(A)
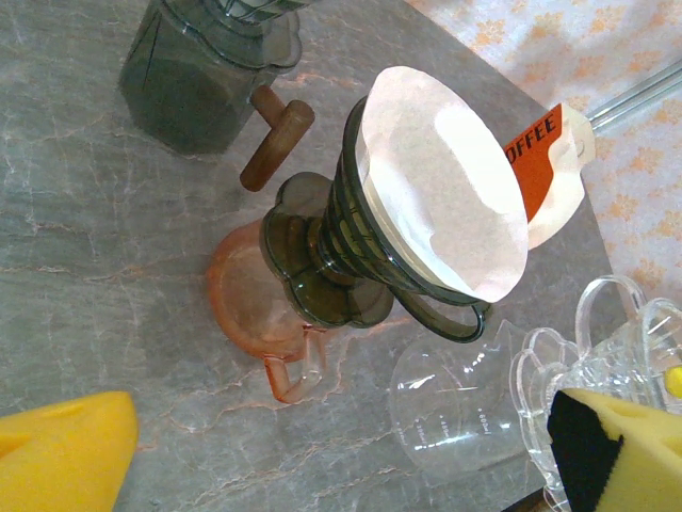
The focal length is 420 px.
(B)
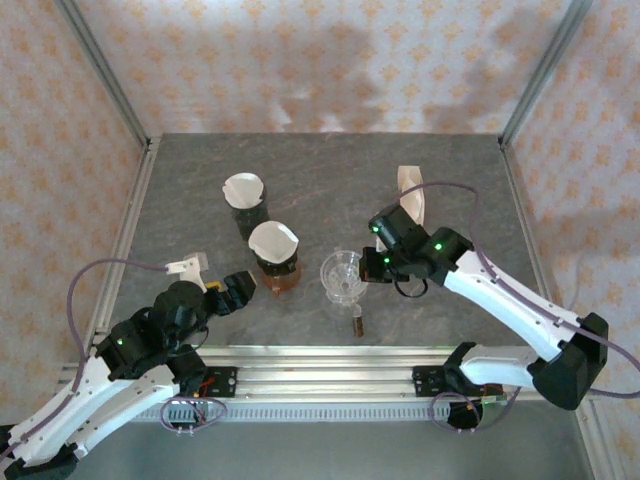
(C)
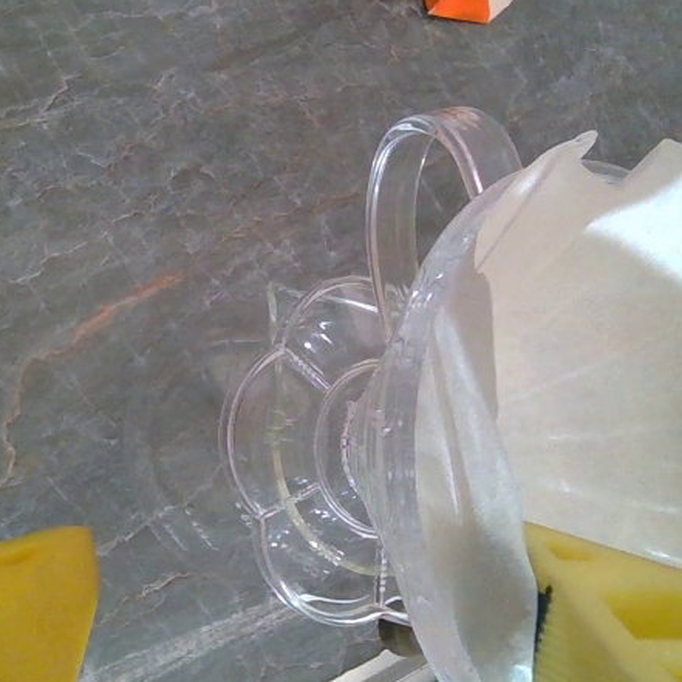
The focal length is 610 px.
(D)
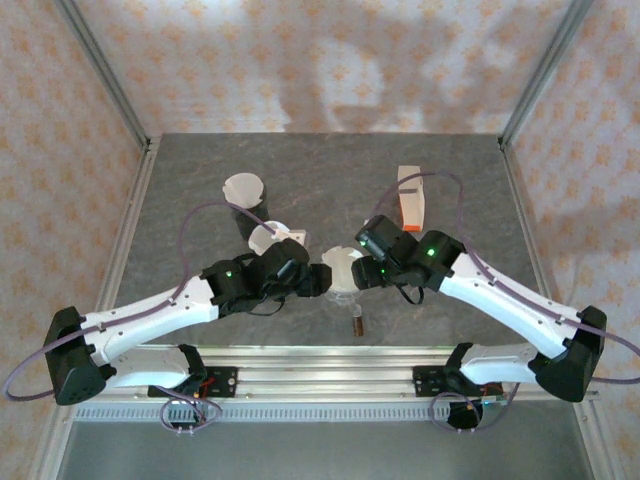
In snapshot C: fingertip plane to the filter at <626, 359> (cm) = 4.8
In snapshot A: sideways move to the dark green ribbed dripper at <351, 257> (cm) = 0.5 right
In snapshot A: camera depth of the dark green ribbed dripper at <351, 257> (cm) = 19.0
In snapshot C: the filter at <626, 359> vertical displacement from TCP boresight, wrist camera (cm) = 0.8 up
